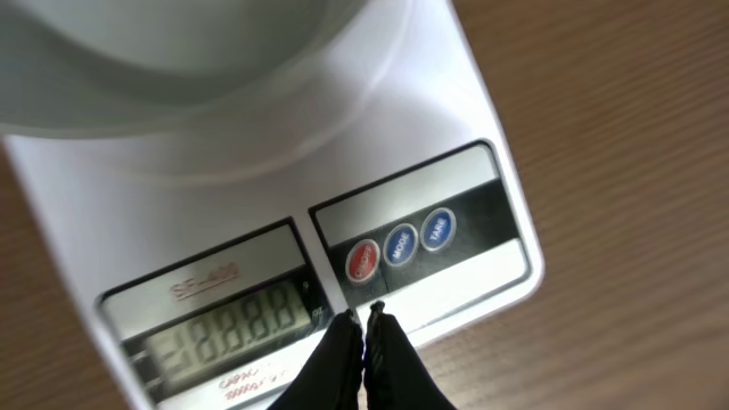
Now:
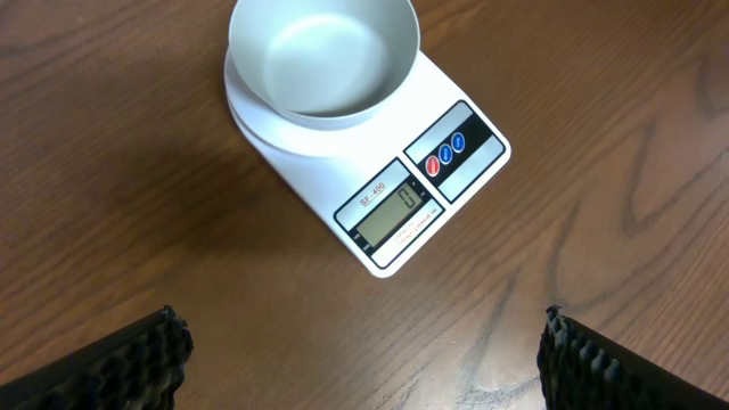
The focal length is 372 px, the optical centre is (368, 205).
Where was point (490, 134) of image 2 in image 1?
[512, 235]
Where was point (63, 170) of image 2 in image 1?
out of view
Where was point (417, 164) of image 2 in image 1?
[330, 248]
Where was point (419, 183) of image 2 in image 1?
[319, 289]
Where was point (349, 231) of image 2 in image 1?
[126, 341]
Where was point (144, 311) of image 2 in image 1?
out of view
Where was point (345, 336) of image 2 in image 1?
out of view
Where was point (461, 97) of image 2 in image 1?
[488, 135]
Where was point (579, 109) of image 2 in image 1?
[700, 234]
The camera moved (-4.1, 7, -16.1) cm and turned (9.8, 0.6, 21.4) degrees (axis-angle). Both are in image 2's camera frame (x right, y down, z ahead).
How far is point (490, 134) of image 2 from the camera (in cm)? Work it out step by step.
Match in image 1: (512, 235)
Lens distortion: small
Without the rotation = (512, 235) rotated by (-9.8, -0.6, -21.4) degrees = (523, 243)
Shift in y = 243 - 134 = 109 px
Pixels from centre = 243 - 205 = 38 px
Depth = (focal length · move down - pixels from centre · move ahead) / shift = (372 · 7 - 38 · (-16.1)) / 109 = (2604 - (-611.8)) / 109 = 3215.8 / 109 = 29.5 cm
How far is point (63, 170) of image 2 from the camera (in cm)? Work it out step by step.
Match in image 1: out of view, so can't triangulate
Depth ≈ 28.4 cm
